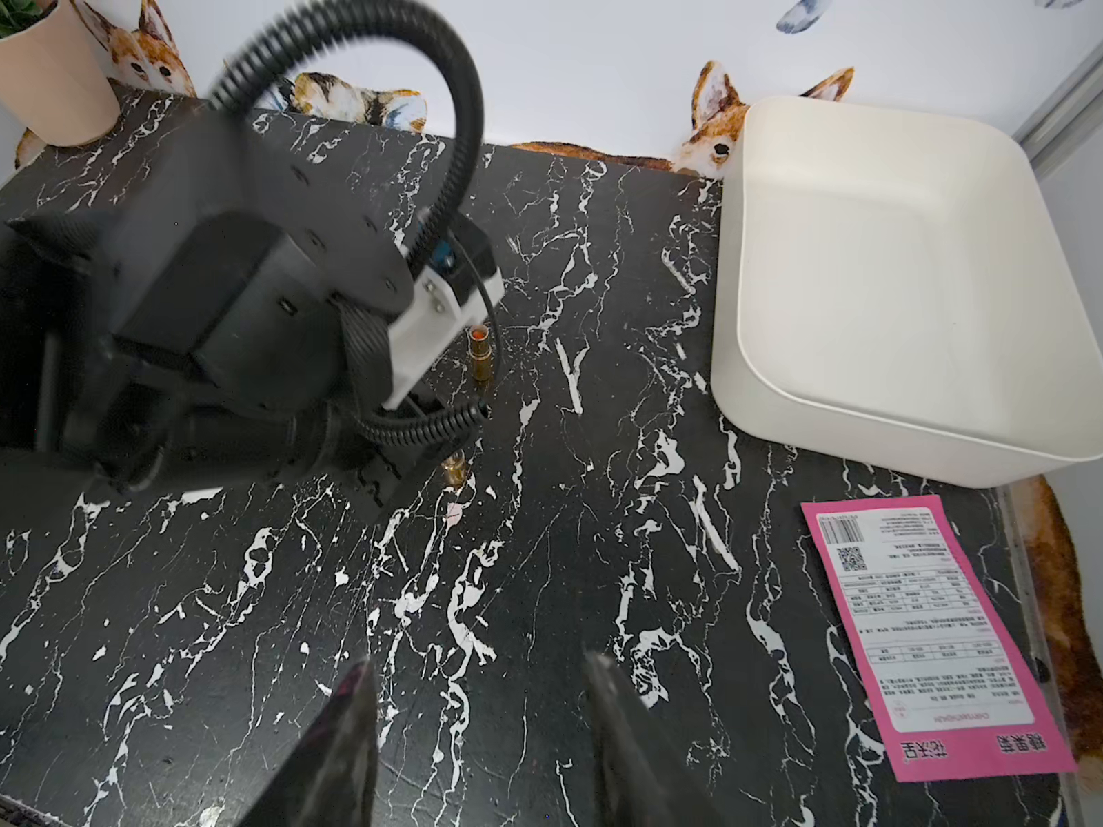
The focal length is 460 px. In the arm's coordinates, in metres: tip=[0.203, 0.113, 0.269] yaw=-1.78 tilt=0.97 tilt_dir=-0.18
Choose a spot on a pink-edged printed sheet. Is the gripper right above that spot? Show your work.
Pink-edged printed sheet: pixel (962, 713)
Spot straight below the gripper: (503, 688)
Offset right in the picture: about 0.310 m
Offset up in the picture: about -0.010 m
Picture right, in the arm's axes = (cos(yaw), sin(yaw)) = (cos(-1.78), sin(-1.78)) = (-0.208, -0.978)
Picture up, in the arm's axes = (-sin(yaw), cos(yaw)) = (0.978, -0.208)
Move = offset right * picture right + offset up * picture up = 0.310 * (-0.208, -0.978) + (-0.010) * (0.978, -0.208) = (-0.074, -0.301) m
New position = tip + move = (0.203, 0.113) + (-0.074, -0.301) = (0.129, -0.188) m
Distance to move = sqrt((-0.074)^2 + (-0.301)^2) = 0.310 m
Lined up (within 0.02 m)? 0.310 >= 0.02, so no
